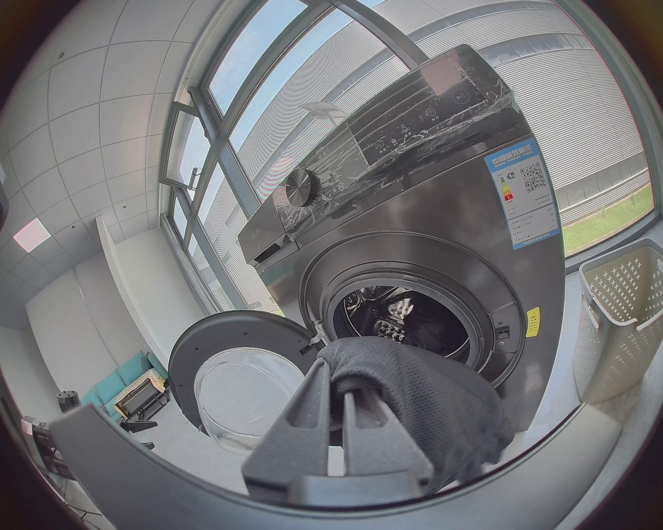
### does the camera sit more than 50 centimeters from the spot at pixel (311,175)
no

### Assess if the spot at pixel (353,140) is at a larger distance from the camera than the spot at pixel (170,231).
no

### What's the depth to the spot at pixel (424,264)?
23.1 centimeters.

### Checking: how far is the spot at pixel (353,140) from the spot at pixel (424,264)?
roughly 18.8 centimeters

### Is distance camera to the spot at pixel (248,346) smaller than 20 centimeters?
no

### From where this photo was taken, how far away is the spot at pixel (251,290)?
Somewhere near 224.6 centimeters.

### please estimate depth for the spot at pixel (213,220)
Looks like 202.7 centimeters.

